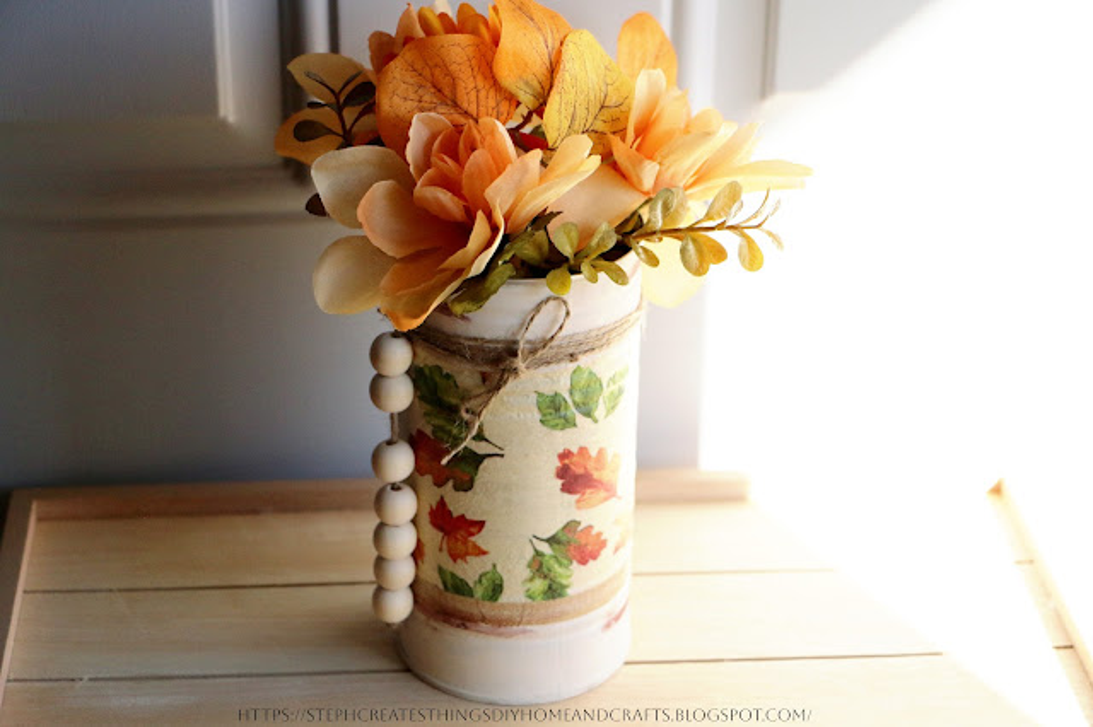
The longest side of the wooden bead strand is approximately 12 cm.
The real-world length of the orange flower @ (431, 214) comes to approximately 12 cm.
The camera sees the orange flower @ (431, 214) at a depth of 76 cm.
